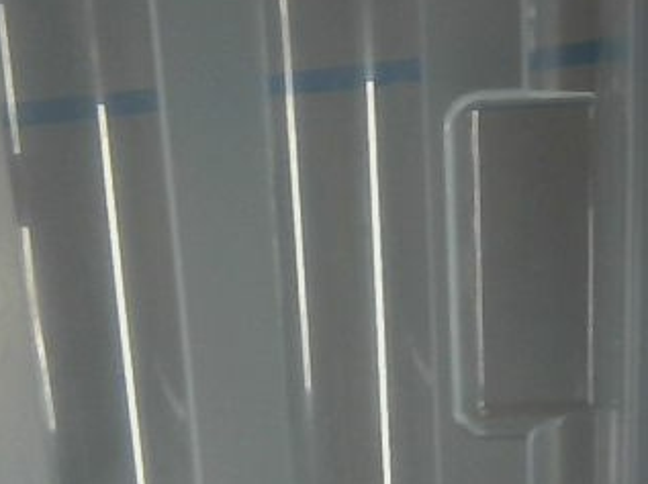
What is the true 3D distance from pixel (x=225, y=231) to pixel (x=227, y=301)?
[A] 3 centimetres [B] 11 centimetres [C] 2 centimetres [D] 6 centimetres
[A]
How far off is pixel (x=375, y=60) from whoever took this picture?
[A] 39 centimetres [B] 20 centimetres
[A]
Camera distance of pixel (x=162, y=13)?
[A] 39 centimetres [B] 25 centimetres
[A]
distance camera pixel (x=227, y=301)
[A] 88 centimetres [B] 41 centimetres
[B]
